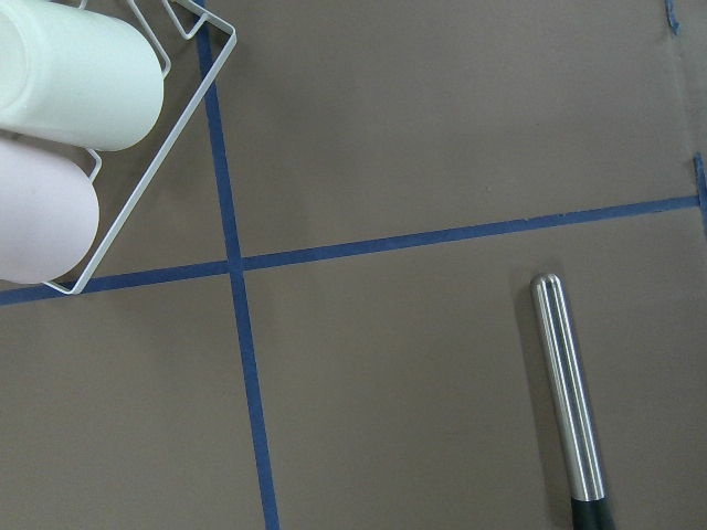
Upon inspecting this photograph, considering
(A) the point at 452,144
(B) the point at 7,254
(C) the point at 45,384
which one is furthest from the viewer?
(A) the point at 452,144

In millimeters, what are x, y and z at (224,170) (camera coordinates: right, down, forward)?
(-98, -74, 389)

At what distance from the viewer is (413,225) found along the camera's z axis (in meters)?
0.41

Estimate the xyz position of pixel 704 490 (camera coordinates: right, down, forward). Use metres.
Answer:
(0.295, 0.188, 0.429)

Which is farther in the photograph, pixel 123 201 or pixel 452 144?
pixel 452 144

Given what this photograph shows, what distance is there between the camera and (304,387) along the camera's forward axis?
1.270 feet

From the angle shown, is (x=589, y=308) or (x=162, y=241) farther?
(x=589, y=308)

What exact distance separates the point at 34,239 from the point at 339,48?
26.7 centimetres

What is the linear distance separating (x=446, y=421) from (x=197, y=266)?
22.5cm

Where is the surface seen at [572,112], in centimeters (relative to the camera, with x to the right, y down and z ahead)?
(18.5, -13.2, 43.4)

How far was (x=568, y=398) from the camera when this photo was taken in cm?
40.2

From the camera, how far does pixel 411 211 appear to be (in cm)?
40.8

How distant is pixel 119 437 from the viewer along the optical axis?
0.37m

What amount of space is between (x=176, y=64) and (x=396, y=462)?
13.59 inches

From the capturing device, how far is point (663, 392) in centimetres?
42.9

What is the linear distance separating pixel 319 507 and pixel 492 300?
0.21m

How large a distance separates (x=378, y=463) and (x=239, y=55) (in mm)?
330

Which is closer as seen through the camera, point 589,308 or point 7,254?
point 7,254

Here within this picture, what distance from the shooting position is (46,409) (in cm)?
36.0

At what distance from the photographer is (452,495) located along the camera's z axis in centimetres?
39.8

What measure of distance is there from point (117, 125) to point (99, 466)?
0.787ft

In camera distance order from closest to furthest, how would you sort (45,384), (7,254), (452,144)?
(7,254) → (45,384) → (452,144)

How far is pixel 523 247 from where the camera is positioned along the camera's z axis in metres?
0.42
